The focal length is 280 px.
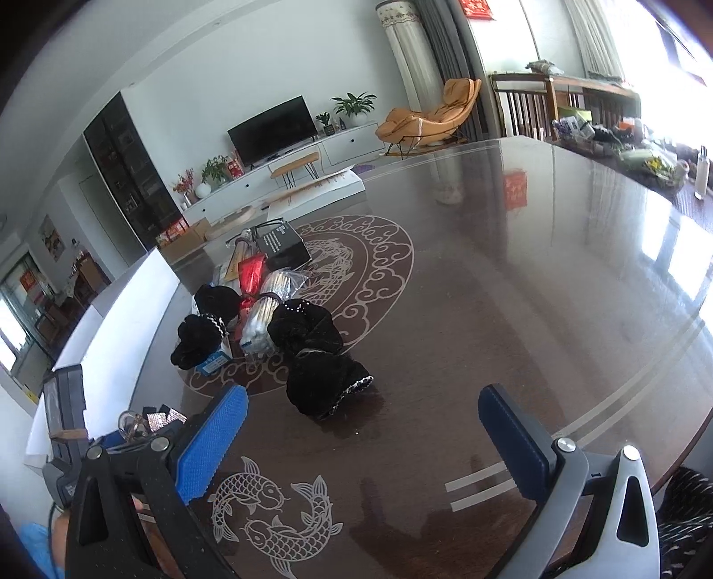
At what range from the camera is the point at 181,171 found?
2.451 m

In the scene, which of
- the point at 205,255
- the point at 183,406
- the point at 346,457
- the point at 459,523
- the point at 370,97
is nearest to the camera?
the point at 459,523

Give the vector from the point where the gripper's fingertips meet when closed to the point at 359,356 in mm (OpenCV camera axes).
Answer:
(-2, 5, 94)

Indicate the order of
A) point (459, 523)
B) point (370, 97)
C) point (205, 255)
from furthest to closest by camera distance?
point (370, 97) > point (205, 255) > point (459, 523)

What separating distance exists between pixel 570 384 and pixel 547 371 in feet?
0.069

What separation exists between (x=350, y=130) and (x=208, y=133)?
1609 mm

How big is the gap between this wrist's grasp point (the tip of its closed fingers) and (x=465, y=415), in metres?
0.081

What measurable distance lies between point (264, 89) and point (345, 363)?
125.37 inches

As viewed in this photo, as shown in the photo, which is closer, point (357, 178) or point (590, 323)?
point (590, 323)

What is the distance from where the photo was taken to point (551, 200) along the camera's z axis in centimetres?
29.8

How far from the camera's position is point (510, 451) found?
0.245ft

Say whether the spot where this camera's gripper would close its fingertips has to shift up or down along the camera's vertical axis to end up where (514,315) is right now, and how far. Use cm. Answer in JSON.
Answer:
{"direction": "up", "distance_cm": 2.9}

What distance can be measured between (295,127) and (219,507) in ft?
10.155

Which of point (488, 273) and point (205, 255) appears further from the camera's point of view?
point (205, 255)

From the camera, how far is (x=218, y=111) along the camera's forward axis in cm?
214.1

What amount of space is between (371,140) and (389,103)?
519 mm

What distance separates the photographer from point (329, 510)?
0.138m

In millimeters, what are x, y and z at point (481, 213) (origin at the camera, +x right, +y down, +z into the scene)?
(160, -122, 322)

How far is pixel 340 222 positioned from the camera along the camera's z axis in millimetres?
430

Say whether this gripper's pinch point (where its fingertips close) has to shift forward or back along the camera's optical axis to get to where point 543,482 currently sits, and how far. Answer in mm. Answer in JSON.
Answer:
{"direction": "back", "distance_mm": 76}

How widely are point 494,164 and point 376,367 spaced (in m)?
0.469

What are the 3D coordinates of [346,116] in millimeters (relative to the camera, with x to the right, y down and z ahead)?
(-150, -1994, 2399)

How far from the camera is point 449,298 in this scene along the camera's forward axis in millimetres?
237

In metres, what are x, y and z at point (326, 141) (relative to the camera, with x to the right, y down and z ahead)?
(-0.351, -1.682, 2.434)

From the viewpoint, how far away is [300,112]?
230.2cm

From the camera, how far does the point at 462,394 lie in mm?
170
